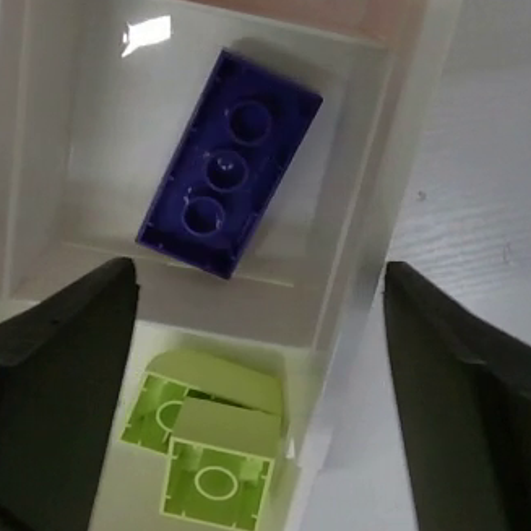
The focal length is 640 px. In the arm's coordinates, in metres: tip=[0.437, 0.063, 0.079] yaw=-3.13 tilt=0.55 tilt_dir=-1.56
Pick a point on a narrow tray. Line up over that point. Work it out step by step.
Narrow tray: at (405, 130)
Where the gripper would land: (264, 210)
Offset right in the picture ~ 0.033 m
Offset up in the picture ~ 0.034 m
Picture right, in the arm's axes = (cos(yaw), sin(yaw)) = (cos(-3.13), sin(-3.13)) = (-1.000, -0.012)
Picture up, in the arm's axes = (-sin(yaw), cos(yaw)) = (0.012, -1.000)
Move = offset right * picture right + offset up * picture up = 0.033 * (-1.000, -0.012) + 0.034 * (0.012, -1.000) = (-0.033, -0.034) m
Goal = tip + move = (0.437, 0.063) + (-0.033, -0.034) = (0.404, 0.029) m
Length of the move = sqrt((-0.033)**2 + (-0.034)**2) = 0.047 m
Lined up before the move (within 0.02 m)? 0.047 >= 0.02, so no
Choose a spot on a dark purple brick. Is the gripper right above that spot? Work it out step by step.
Dark purple brick: at (229, 164)
Where the gripper would land: (264, 210)
Offset right in the picture ~ -0.010 m
Offset up in the picture ~ 0.014 m
Picture right, in the arm's axes = (cos(yaw), sin(yaw)) = (cos(-3.13), sin(-3.13)) = (-1.000, -0.012)
Picture up, in the arm's axes = (-sin(yaw), cos(yaw)) = (0.012, -1.000)
Move = offset right * picture right + offset up * picture up = -0.010 * (-1.000, -0.012) + 0.014 * (0.012, -1.000) = (0.010, -0.014) m
Goal = tip + move = (0.437, 0.063) + (0.010, -0.014) = (0.447, 0.049) m
Length of the move = sqrt(0.010**2 + (-0.014)**2) = 0.017 m
Lined up (within 0.02 m)? 0.017 < 0.02, so yes
